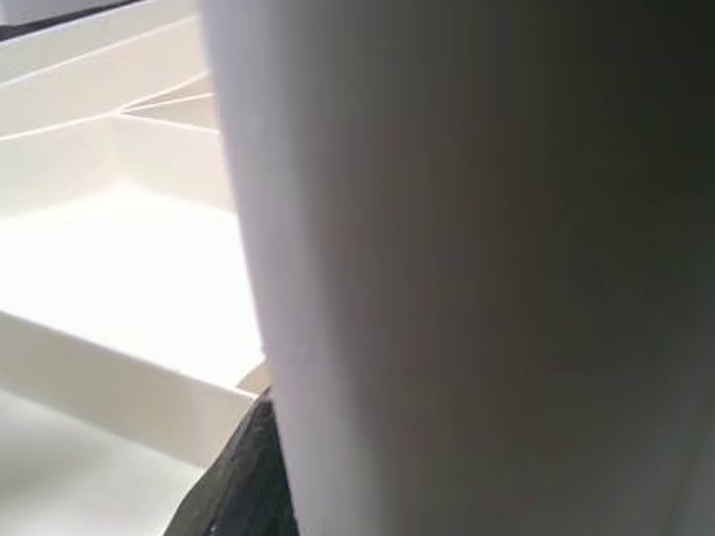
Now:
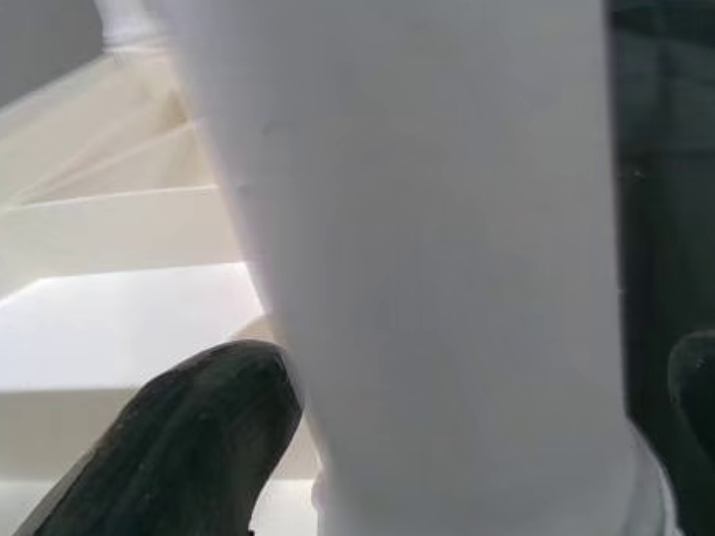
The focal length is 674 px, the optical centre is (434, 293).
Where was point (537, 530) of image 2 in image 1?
out of view
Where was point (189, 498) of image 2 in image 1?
on the gripper
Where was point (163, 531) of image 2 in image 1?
on the gripper
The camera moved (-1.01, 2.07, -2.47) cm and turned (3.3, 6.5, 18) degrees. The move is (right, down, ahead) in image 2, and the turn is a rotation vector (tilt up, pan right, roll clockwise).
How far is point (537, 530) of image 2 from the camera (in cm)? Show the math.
Same point in image 1: out of view, so can't triangulate
Depth: about 8.2 cm
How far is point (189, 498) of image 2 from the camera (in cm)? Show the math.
Same point in image 1: it moves with the camera, so can't triangulate
Depth: about 6.5 cm
